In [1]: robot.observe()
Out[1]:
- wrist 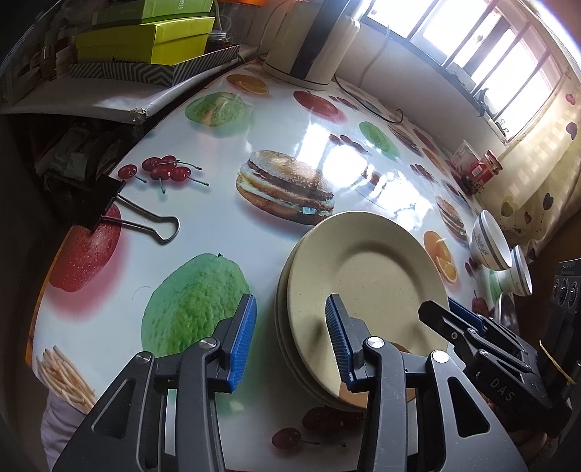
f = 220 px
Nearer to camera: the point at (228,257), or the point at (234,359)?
The point at (234,359).
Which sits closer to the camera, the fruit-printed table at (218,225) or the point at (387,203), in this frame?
The fruit-printed table at (218,225).
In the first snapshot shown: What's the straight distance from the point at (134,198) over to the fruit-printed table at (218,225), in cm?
7.5 cm.
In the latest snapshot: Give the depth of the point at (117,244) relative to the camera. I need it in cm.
12.5 cm.
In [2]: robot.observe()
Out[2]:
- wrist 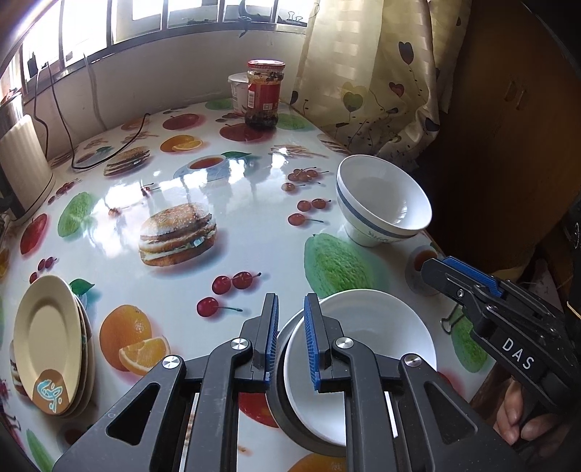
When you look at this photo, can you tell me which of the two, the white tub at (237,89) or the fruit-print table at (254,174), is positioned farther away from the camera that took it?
The white tub.
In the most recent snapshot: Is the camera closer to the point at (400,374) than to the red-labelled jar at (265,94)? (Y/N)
Y.
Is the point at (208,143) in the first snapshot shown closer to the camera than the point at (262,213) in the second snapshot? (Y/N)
Y.
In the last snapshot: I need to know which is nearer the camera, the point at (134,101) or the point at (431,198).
The point at (134,101).
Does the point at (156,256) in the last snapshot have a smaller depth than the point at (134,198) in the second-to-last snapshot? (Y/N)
N.
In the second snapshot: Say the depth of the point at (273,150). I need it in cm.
34.6 cm.
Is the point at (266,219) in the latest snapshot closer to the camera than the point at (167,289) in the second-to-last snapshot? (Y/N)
N.
